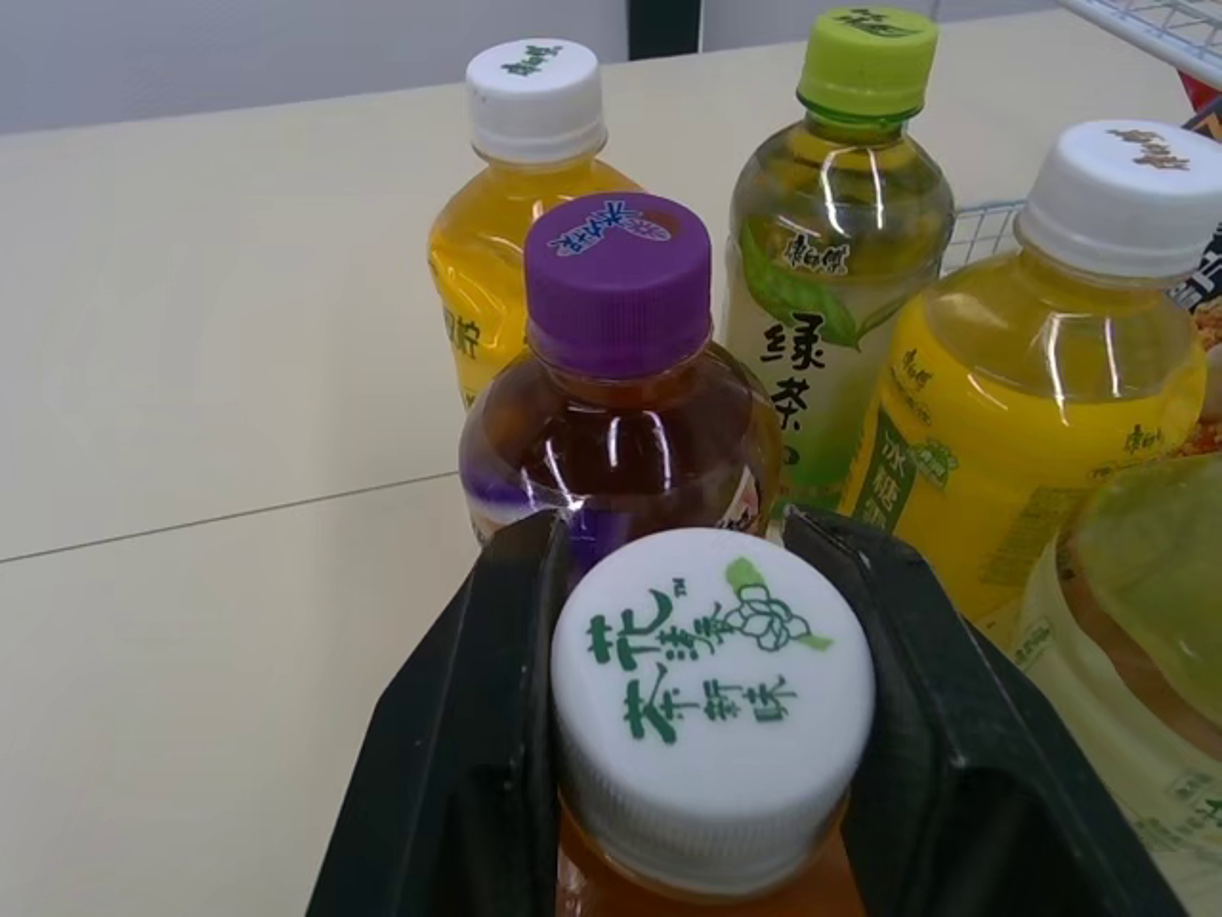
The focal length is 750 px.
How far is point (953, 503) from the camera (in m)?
0.163
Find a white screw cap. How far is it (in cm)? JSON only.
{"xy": [715, 673], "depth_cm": 6.8}
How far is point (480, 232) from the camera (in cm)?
18.2
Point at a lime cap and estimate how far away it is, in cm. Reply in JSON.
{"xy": [867, 65], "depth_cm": 17.1}
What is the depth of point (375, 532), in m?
0.276
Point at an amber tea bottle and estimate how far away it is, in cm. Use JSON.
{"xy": [625, 425], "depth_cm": 12.5}
